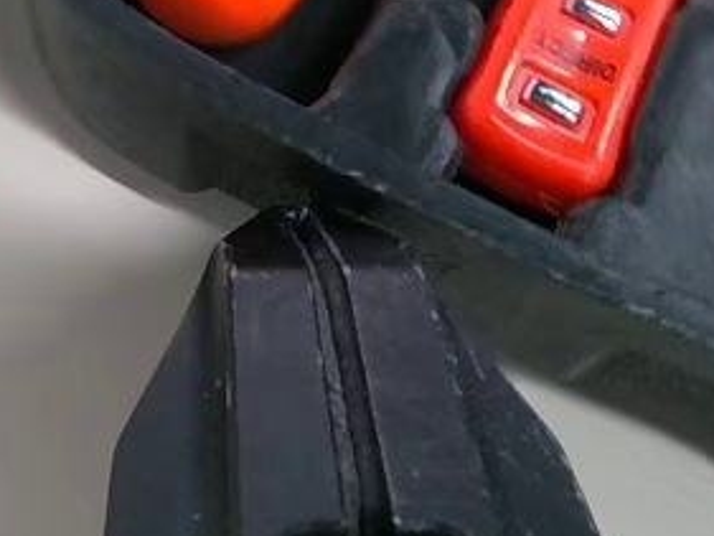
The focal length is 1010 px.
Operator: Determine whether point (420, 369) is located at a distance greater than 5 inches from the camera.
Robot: No
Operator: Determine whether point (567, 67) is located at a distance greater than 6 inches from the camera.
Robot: No
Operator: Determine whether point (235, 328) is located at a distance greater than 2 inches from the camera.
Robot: Yes
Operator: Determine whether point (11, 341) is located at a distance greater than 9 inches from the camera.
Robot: No
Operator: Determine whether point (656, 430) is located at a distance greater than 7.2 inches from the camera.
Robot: No
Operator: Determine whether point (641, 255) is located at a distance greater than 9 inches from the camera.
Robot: No
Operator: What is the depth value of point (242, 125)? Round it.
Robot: 4 inches
